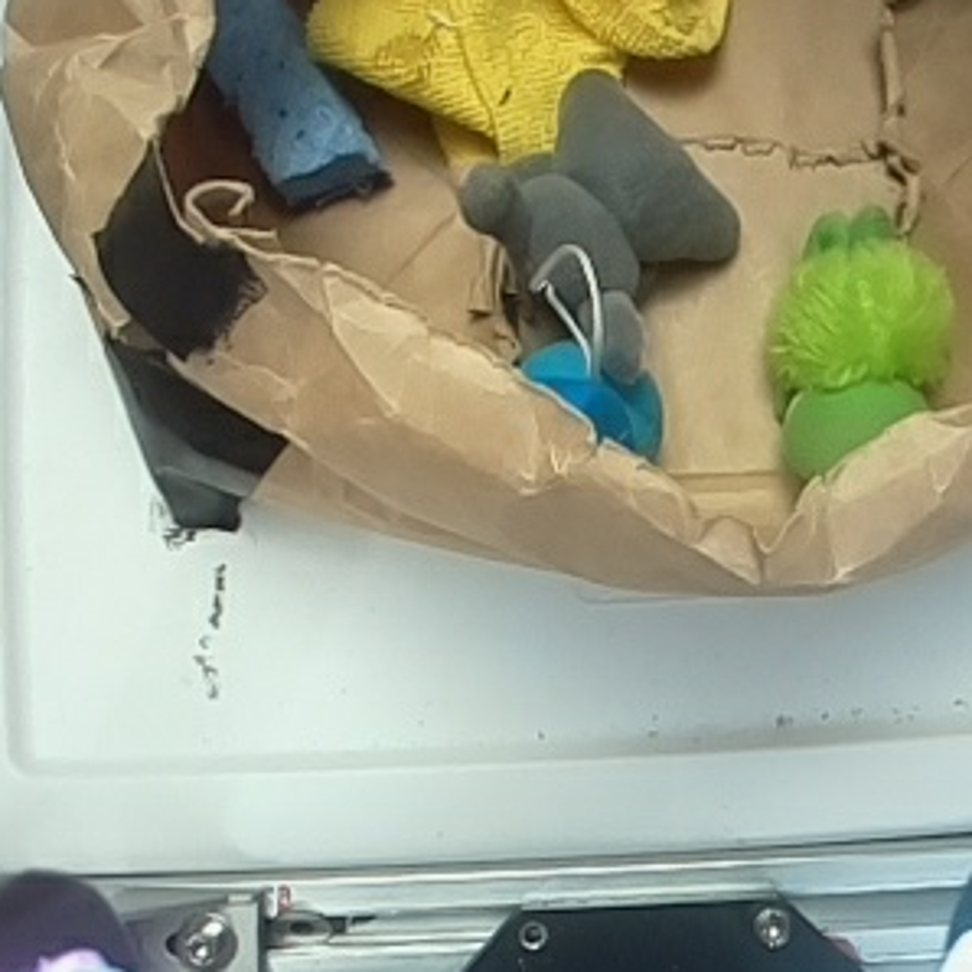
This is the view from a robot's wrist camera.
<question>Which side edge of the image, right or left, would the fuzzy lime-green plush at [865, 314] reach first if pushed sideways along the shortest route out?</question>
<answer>right</answer>
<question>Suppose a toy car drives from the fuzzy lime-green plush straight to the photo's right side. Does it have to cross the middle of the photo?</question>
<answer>no</answer>
